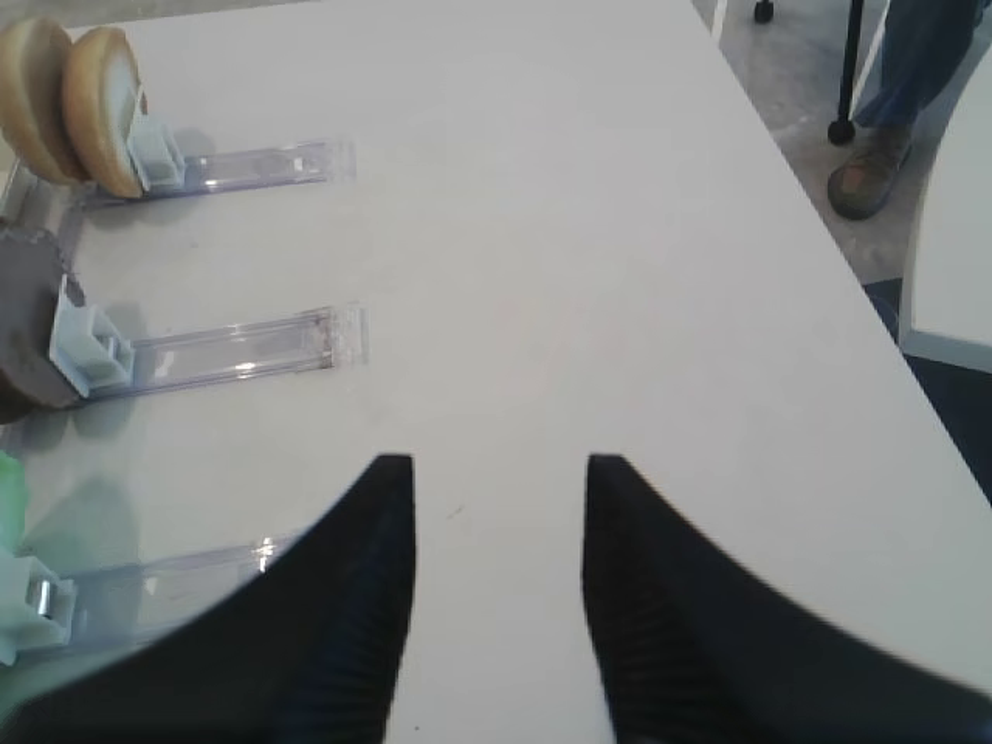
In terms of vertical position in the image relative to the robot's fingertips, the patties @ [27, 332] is further up.
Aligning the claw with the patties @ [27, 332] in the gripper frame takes 8.2 inches to the left and 1.7 inches down.
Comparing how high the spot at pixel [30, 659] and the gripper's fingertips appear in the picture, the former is lower.
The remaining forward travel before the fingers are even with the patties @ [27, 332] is 8.6 inches.
